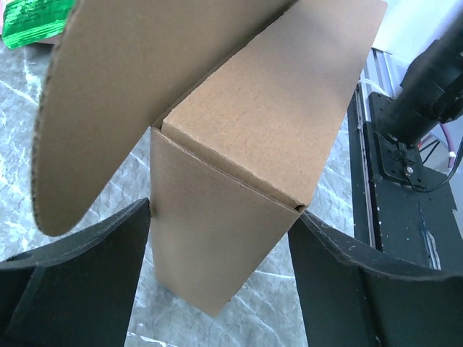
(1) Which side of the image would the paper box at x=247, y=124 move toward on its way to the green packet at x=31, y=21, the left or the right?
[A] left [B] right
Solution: A
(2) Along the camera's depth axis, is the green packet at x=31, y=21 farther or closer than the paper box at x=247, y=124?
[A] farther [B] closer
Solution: A
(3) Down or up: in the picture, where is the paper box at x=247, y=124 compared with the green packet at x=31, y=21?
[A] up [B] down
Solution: B
